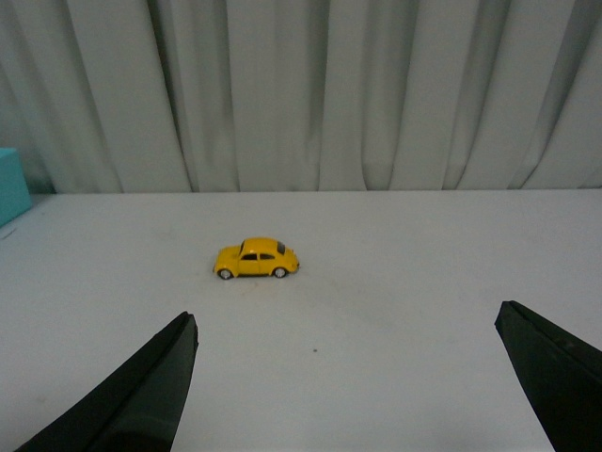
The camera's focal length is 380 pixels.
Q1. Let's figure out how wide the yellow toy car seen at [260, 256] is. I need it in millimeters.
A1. 49 millimeters.

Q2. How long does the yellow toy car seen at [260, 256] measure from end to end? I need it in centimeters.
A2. 10.6 centimeters.

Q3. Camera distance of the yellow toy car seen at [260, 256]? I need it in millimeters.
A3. 482 millimeters.

